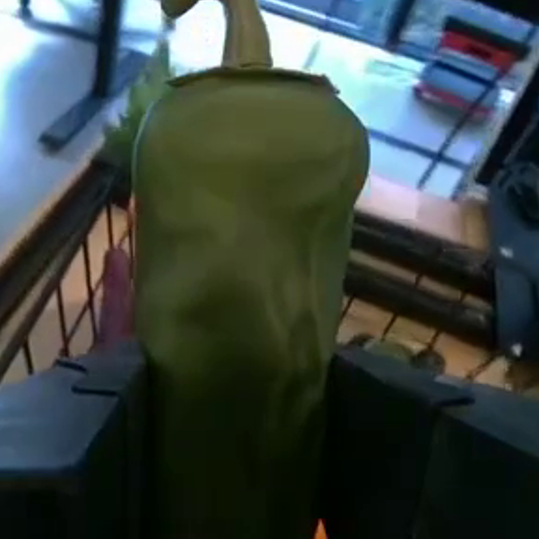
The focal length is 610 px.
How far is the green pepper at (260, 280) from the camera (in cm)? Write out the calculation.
Actual span: about 3.3 cm
Endpoints: (133, 280), (343, 280)
Span in the image = 343 - 133 = 210 px
Distance = focal length * actual span / span in the image = 610 * 3.3 / 210 = 9.6 cm
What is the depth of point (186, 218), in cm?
9.0
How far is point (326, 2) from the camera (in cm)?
278.2
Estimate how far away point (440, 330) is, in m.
0.456
